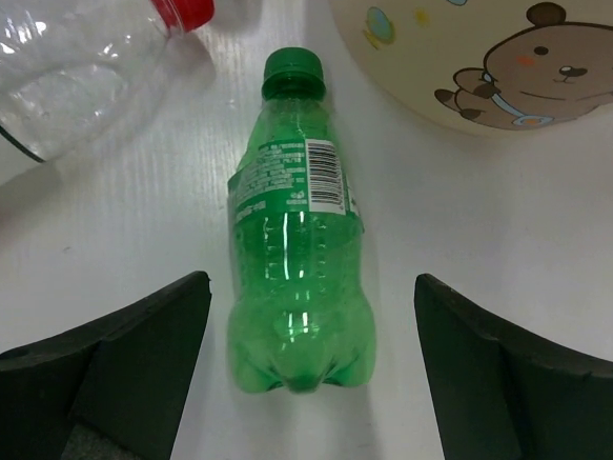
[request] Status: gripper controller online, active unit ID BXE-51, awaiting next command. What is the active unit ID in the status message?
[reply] The active unit ID is BXE-51.
[request] Which sits closer to the camera, pixel (332, 323) or pixel (202, 51), in this frame?
[reply] pixel (332, 323)
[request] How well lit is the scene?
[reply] The lighting is rather dim, with soft shadows on the pale surface.
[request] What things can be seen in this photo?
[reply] Green bottle, clear bottle with red cap, round item with cartoon bear, black gripper fingers.
[request] Give me the depth of the green bottle @ (297, 284). I need it in m.
[reply] about 0.159 m
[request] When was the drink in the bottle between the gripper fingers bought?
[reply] Can't tell from the photo.
